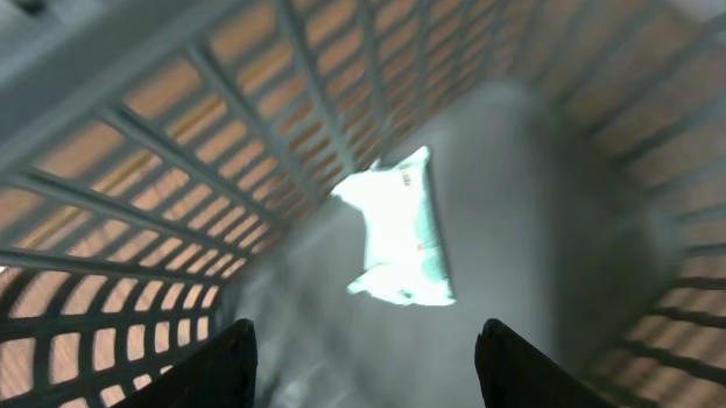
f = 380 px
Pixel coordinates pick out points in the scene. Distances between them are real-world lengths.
How distant is the point at x=541, y=265 from the point at x=635, y=258?

around 7.7 centimetres

How distant is the point at x=414, y=168 from the point at x=94, y=68?

around 23.6 centimetres

How distant is the point at x=290, y=48 from the point at x=441, y=297?

around 22.5 centimetres

Estimate how far from the lens the point at x=94, y=68 is.

around 11.5 centimetres

how far away is the point at x=290, y=48 from the camera in this shot

around 16.2 centimetres

